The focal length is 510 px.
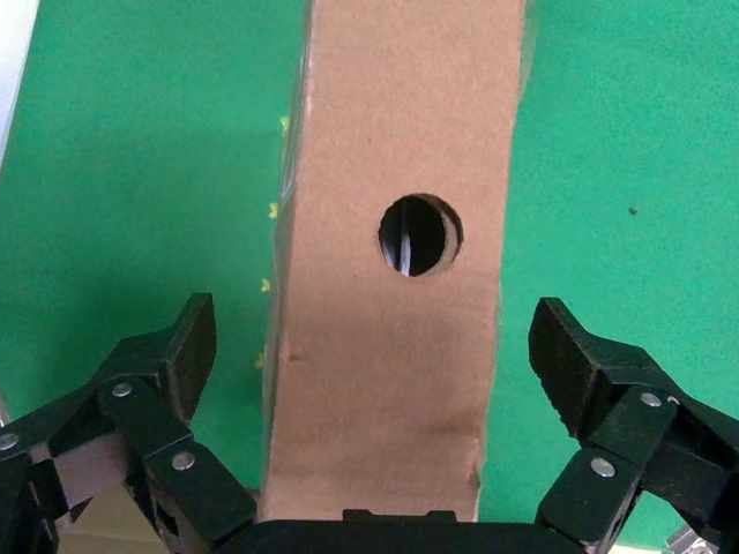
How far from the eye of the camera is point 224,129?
358 mm

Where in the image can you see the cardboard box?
[395,242]

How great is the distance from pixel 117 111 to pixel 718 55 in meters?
0.454

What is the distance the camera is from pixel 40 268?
13.45 inches

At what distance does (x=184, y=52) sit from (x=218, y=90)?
3.4 cm

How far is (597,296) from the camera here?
1.261ft

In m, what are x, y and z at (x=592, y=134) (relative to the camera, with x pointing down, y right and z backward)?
(-0.108, 0.169, -0.391)

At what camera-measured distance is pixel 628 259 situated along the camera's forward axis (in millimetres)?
387

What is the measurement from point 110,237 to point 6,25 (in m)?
0.166

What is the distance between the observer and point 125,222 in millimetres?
344

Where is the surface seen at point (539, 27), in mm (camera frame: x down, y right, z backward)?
(-187, 127, -383)

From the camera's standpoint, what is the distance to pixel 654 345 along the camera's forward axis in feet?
1.269

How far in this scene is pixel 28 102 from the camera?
0.335 meters

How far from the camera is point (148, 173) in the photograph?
1.133 feet

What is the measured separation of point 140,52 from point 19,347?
0.223 metres
